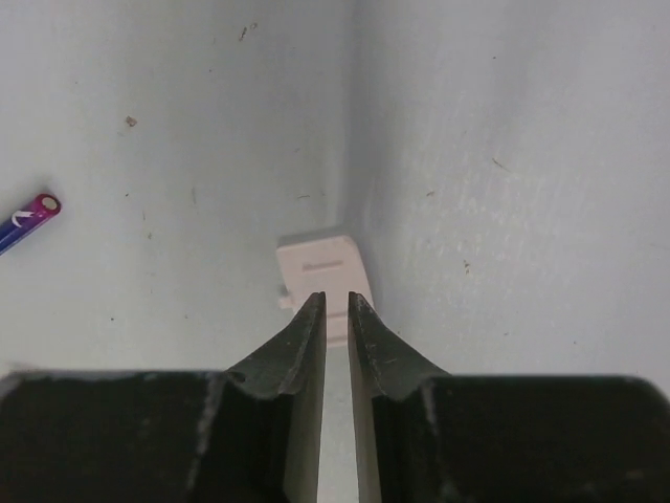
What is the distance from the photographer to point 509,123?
14.5 centimetres

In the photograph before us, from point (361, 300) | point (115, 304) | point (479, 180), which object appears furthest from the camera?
point (115, 304)

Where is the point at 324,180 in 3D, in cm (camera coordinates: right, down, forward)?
(-0.6, -2.9, 16.0)

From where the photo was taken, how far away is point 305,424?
0.082 m

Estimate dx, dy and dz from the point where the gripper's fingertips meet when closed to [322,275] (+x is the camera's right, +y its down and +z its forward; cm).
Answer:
(-0.6, -0.8, 2.5)

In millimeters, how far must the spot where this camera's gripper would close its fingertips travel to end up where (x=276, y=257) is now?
39

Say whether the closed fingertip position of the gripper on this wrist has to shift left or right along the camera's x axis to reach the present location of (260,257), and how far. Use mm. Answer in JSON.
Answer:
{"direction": "left", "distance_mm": 33}

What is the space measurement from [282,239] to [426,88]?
8.0 cm

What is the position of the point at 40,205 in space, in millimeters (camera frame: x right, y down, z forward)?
(-127, -21, 171)

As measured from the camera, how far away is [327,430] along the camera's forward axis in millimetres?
205

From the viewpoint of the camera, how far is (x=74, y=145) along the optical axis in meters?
0.168

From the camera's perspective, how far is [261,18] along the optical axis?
5.63 inches

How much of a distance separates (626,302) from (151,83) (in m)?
0.205

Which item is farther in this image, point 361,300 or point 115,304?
point 115,304

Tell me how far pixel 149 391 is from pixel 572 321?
0.575 ft

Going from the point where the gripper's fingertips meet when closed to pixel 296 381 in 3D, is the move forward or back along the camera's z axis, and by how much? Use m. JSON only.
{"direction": "back", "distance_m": 0.076}

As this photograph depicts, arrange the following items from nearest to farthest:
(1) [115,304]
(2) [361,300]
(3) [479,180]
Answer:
(2) [361,300] → (3) [479,180] → (1) [115,304]

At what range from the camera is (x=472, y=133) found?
0.484ft

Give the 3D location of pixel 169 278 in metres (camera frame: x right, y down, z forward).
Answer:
(-0.077, 0.011, 0.185)

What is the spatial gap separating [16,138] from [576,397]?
0.216 meters

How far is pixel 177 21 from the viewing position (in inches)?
5.78

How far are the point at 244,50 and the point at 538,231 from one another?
12.9cm

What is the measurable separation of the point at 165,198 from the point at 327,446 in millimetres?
144

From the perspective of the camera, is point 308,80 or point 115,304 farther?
point 115,304

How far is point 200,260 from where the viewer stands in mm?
179

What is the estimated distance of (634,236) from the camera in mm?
153
